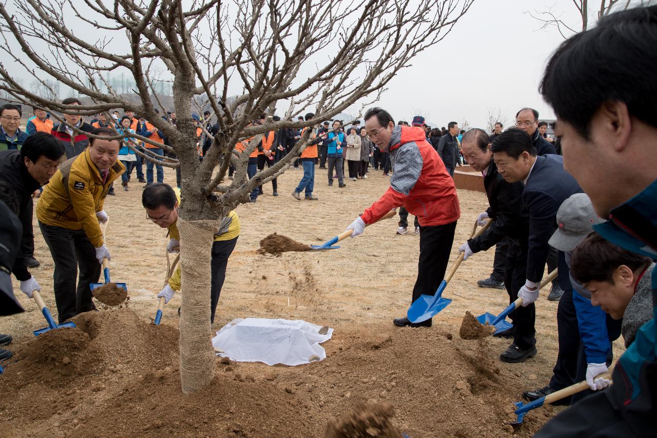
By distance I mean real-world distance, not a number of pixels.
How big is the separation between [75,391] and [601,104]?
10.9ft

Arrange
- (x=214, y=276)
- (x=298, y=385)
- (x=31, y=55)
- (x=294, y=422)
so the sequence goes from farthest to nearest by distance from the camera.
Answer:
(x=214, y=276), (x=298, y=385), (x=294, y=422), (x=31, y=55)

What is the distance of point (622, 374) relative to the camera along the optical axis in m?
0.73

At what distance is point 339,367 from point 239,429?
1.08 metres

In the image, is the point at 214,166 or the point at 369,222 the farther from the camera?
the point at 369,222

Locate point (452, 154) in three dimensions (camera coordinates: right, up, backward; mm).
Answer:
(2857, 1491, -10219)

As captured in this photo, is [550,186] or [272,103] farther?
[550,186]

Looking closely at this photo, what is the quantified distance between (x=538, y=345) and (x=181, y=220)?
344 cm

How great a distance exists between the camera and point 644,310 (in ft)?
4.49

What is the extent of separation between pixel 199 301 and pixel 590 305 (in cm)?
229

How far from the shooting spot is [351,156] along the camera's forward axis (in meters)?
16.4

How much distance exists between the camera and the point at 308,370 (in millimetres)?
3309

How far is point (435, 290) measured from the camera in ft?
13.9

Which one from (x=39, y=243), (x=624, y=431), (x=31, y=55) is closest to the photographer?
(x=624, y=431)

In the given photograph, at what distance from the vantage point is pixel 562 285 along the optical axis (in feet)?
10.2

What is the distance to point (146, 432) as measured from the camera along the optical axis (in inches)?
88.9

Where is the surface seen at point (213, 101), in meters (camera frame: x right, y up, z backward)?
(-0.46, 0.47, -1.75)

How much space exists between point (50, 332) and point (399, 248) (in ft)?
17.3

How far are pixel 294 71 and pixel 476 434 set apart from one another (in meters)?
2.38

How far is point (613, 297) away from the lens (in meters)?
2.01

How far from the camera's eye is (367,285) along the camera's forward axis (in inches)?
219

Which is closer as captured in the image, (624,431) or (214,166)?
(624,431)

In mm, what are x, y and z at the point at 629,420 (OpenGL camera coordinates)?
(474, -317, -698)
